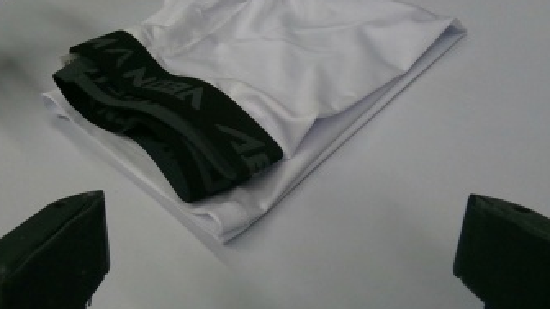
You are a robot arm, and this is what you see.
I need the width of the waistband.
Width-wise, the waistband comes in at 49 mm.
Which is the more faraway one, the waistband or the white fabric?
Given the waistband and the white fabric, the farther one from the lens is the white fabric.
